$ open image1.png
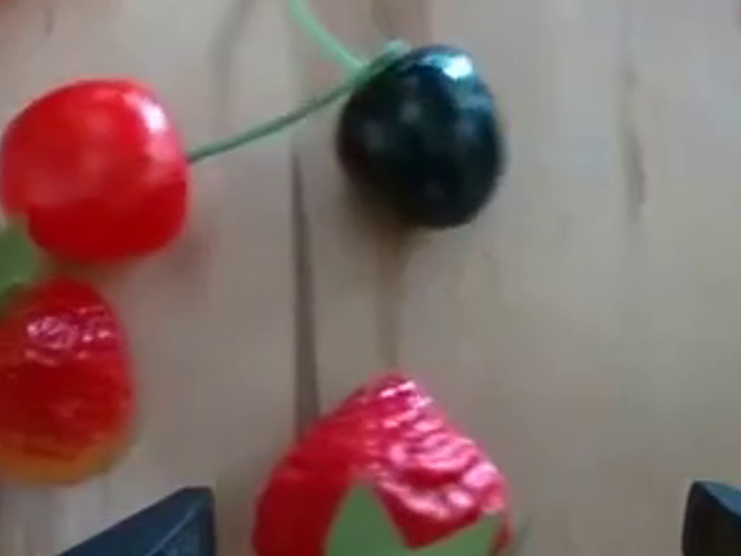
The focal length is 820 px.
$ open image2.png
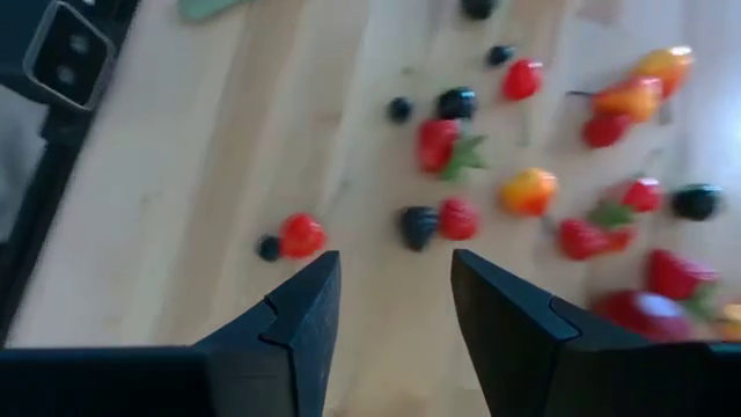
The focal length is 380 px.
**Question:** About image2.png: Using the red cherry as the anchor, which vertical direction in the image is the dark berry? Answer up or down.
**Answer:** Down.

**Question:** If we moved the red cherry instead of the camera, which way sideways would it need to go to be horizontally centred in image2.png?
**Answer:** Left.

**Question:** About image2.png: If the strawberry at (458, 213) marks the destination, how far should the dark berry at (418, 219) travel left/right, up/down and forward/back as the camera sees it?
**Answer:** Right: 24 millimeters, up: 3 millimeters and forward: 5 millimeters.

